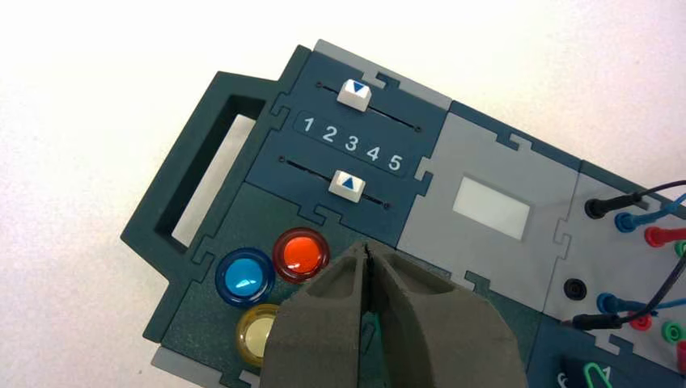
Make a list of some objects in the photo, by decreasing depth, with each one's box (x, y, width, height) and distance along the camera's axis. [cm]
- red cable plug: [645, 226, 41, 21], 22.5 cm
- blue cable plug: [615, 194, 71, 39], 22.5 cm
- black probe plug: [585, 192, 57, 27], 22.4 cm
- black socket: [564, 278, 22, 23], 21.5 cm
- blue cable plug: [596, 293, 90, 23], 21.3 cm
- red push button: [272, 228, 57, 56], 19.3 cm
- black probe plug: [562, 314, 60, 17], 18.9 cm
- blue push button: [215, 248, 60, 58], 18.7 cm

